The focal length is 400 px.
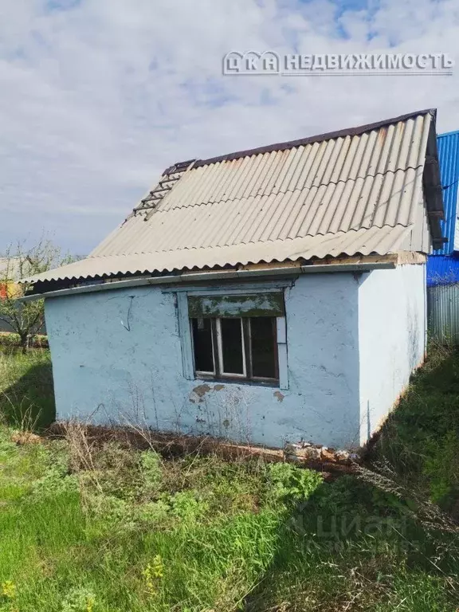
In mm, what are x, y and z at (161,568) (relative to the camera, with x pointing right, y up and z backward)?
(-608, -2342, -3586)

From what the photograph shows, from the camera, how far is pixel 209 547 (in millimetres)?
3877

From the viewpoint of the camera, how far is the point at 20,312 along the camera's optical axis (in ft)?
48.3

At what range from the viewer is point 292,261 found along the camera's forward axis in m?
5.20

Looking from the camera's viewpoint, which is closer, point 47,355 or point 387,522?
point 387,522

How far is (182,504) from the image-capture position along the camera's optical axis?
187 inches

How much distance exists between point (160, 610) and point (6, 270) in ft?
48.9

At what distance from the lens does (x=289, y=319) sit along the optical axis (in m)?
5.53

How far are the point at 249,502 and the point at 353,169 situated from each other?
5.89 metres

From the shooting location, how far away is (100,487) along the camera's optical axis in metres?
5.22

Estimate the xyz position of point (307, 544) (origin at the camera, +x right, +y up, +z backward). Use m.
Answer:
(0.73, -2.22, -3.74)

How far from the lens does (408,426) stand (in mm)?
5977

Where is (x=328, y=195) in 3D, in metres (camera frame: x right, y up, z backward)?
(1.77, 1.97, -7.18)

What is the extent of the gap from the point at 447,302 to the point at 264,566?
9612mm

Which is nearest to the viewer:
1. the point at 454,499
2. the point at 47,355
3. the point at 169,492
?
the point at 454,499

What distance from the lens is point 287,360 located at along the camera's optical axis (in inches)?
220

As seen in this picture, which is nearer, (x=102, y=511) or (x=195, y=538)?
(x=195, y=538)

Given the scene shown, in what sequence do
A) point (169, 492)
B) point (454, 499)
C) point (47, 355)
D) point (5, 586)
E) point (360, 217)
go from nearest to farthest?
point (5, 586)
point (454, 499)
point (169, 492)
point (360, 217)
point (47, 355)

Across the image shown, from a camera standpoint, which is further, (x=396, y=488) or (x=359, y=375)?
(x=359, y=375)

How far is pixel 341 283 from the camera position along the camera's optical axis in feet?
16.8

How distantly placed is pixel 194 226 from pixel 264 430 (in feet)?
14.4

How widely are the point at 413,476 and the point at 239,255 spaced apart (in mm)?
3668

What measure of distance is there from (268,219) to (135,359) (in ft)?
11.3
